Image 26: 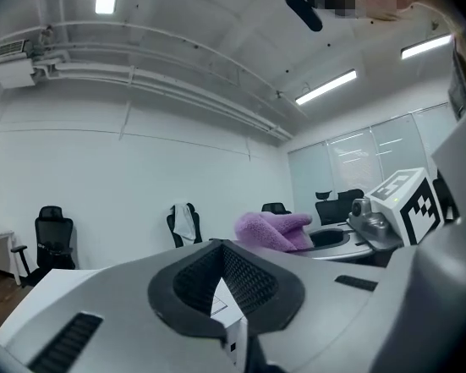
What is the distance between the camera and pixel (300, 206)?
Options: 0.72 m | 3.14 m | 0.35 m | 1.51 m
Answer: 3.14 m
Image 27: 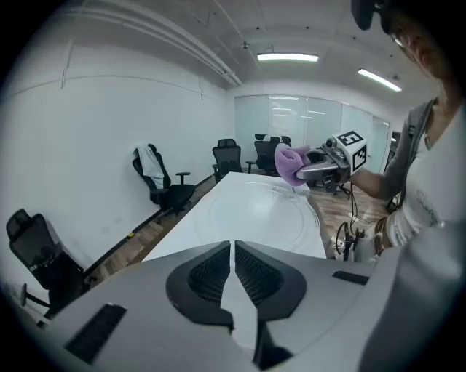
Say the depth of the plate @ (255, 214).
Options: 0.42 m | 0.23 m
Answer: 0.23 m
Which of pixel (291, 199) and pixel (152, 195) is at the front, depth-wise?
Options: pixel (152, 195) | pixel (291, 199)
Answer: pixel (291, 199)
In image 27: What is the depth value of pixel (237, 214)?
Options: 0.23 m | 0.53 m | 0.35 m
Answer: 0.23 m
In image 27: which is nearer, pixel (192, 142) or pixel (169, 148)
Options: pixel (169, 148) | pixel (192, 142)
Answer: pixel (169, 148)
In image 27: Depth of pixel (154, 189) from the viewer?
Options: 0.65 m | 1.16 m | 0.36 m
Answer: 1.16 m
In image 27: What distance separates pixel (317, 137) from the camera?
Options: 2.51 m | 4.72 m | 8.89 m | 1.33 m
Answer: 2.51 m
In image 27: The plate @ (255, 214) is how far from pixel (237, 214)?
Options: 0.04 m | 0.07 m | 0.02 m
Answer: 0.04 m
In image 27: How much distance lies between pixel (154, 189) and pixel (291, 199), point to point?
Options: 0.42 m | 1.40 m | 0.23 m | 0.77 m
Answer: 1.40 m
